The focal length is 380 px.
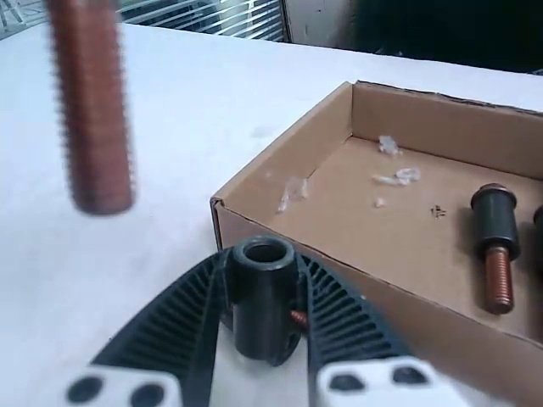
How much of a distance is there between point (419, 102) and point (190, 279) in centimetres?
22.8

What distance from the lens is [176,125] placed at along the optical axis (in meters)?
0.35

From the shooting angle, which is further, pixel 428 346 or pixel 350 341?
pixel 428 346

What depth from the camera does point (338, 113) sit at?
28.1cm

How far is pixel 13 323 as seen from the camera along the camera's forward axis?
0.20 meters

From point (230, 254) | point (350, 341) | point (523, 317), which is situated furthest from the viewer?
point (523, 317)

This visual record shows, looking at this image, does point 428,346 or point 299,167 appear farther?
point 299,167

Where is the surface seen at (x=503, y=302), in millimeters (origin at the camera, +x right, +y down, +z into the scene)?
(103, 45, 174)

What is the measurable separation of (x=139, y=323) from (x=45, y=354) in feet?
0.40

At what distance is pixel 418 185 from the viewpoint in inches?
10.39

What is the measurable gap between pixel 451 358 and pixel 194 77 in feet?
1.28

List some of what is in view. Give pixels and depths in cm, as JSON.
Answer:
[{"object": "sleeve", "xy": [264, 300], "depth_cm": 11.8}]

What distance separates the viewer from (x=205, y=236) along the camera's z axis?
236 millimetres

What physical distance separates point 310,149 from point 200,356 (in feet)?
0.62

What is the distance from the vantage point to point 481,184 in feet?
0.85

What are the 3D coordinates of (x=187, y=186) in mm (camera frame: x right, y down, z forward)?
(-65, -12, 278)

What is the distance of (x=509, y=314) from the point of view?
0.598 feet

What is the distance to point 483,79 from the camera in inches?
15.36
